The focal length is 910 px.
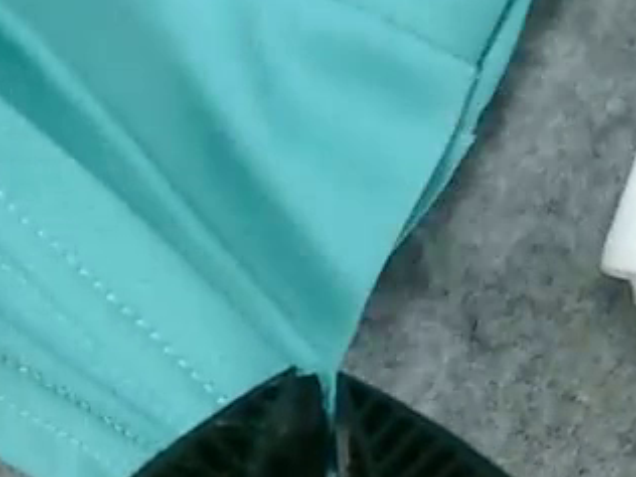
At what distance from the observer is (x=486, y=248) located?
0.559 ft

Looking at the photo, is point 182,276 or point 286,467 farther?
point 182,276

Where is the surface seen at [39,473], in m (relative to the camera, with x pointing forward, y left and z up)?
(0.165, 0.049, -0.042)

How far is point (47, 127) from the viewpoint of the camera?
0.153 meters

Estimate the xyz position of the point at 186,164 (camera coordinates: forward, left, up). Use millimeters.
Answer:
(156, 22, 12)

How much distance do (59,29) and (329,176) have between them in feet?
0.160

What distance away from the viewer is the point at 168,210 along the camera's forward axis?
0.509 ft

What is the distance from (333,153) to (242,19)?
2.6 cm

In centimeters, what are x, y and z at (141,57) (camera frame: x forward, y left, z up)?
(15.3, 2.8, 2.9)

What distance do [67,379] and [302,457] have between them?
0.192 ft

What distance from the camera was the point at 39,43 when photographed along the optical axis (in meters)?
0.149

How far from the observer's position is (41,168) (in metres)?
0.151

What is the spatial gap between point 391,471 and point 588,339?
0.080m

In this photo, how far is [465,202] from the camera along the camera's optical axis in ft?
0.553

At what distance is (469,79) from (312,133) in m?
0.028

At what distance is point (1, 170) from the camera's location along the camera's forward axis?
0.496 feet

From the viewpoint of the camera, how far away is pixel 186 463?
0.357ft

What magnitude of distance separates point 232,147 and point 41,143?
30 millimetres

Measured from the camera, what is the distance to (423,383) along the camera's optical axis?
175mm

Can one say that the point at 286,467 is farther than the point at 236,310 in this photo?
No

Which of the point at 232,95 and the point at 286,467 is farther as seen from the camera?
the point at 232,95
